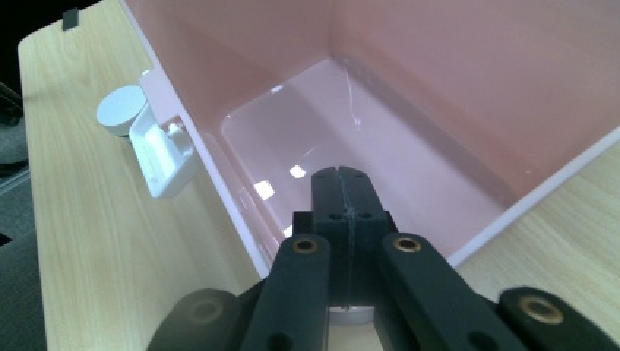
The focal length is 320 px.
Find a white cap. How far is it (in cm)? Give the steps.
Position in the image: (120, 110)
Edge pixels: (106, 128), (135, 85)
Apparent span = sqrt((135 - 106)**2 + (128 - 85)**2) = 52 px
Physical span ~ 4.0 cm
Distance from the camera = focal length * physical span / apparent span = 320 * 4.0 / 52 = 24.6 cm
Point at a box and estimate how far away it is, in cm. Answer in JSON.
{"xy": [454, 66], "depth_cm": 21.1}
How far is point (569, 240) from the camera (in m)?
0.192
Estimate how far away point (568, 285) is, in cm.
18.1
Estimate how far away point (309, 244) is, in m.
0.073
